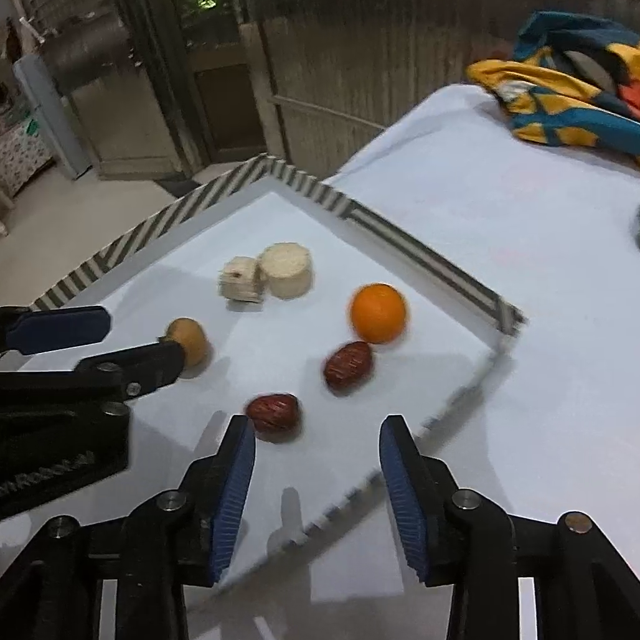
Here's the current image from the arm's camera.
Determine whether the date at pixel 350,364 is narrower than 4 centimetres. yes
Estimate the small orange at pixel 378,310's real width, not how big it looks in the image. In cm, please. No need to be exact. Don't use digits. three centimetres
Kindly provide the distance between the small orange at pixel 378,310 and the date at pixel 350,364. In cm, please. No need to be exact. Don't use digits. three centimetres
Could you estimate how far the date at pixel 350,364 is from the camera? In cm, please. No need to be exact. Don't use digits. eighteen centimetres
